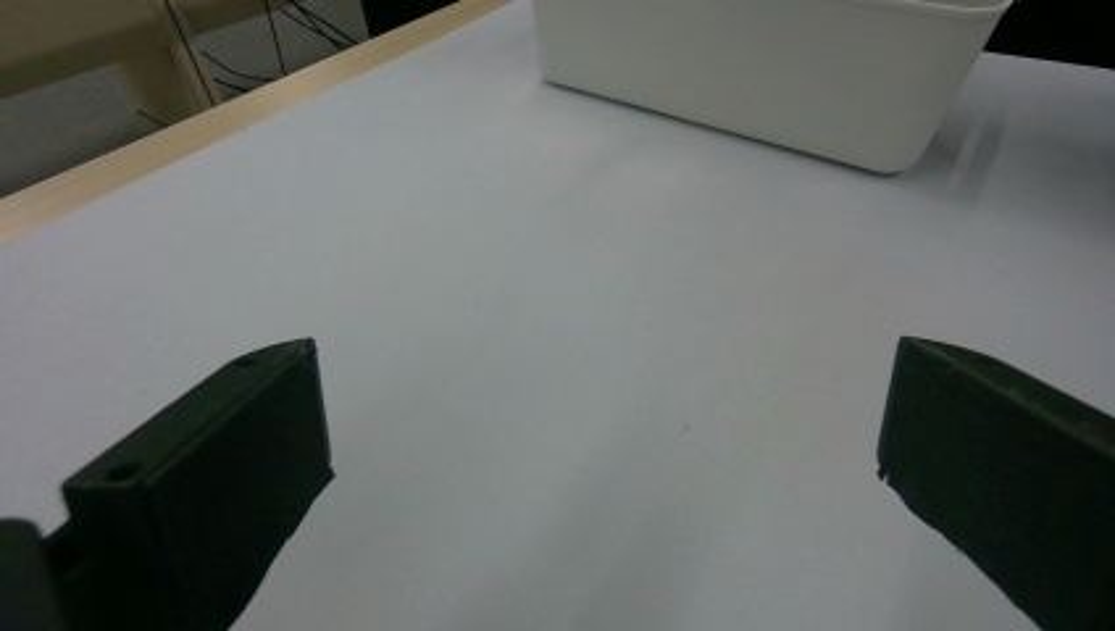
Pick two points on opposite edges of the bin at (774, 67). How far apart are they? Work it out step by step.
True size ≈ 23.9 cm
Opposite edges: (569, 88), (958, 88)
Apparent size = 958 - 569 = 389 px
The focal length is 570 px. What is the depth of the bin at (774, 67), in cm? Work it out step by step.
Distance = focal length * true size / apparent size = 570 * 23.9 / 389 = 35.0 cm
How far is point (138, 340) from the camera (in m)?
0.255
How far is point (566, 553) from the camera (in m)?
0.189
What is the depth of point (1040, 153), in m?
0.363
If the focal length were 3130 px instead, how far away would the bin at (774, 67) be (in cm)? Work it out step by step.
Distance = focal length * true size / apparent size = 3130 * 23.9 / 389 = 192.3 cm
